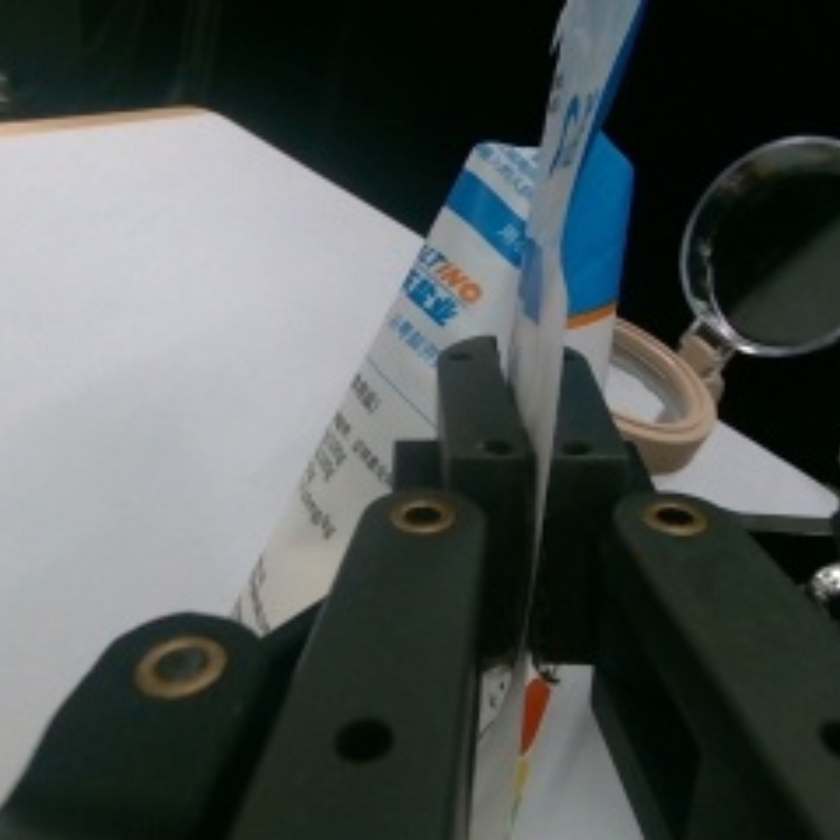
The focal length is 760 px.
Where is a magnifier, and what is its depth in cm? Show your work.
Location: (796, 232)
Edge pixels: (689, 219), (792, 352)
Span in the image = √((792 - 689)² + (352 - 219)²) = 168 px
True span ≈ 6.5 cm
Distance = focal length · true span / span in the image = 760 · 6.5 / 168 = 29.4 cm
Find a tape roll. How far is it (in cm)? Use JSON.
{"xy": [670, 439], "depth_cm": 24.7}
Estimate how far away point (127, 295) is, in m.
0.354
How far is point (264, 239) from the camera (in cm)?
44.1
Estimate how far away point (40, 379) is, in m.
0.293
